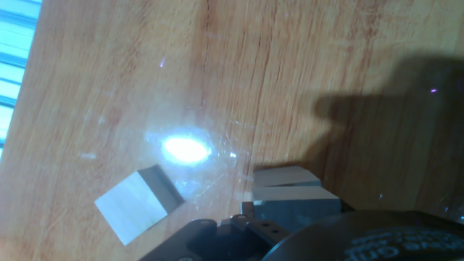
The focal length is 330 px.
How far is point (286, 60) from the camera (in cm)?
35.0
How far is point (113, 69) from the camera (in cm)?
35.4
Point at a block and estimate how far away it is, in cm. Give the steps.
Pixel: (287, 176)
Edge pixels: (254, 176), (314, 176)
Apparent size = 314 - 254 = 60 px
True size ≈ 5.5 cm
Depth = focal length * true size / apparent size = 330 * 5.5 / 60 = 30.2 cm
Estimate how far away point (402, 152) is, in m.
0.348
